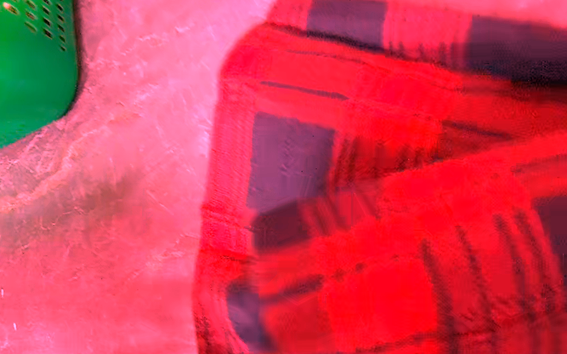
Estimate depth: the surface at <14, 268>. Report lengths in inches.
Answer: 13.1
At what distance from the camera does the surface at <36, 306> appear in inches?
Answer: 12.4
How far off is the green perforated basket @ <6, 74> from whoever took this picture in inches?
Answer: 10.8
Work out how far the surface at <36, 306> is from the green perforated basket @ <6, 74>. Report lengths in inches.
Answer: 6.0
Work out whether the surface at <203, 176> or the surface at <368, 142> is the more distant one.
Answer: surface at <203, 176>
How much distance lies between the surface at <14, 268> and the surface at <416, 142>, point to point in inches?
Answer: 12.6
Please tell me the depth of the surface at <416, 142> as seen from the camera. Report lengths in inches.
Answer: 6.3
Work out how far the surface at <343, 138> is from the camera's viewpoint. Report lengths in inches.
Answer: 6.7
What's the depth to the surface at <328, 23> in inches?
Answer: 7.6
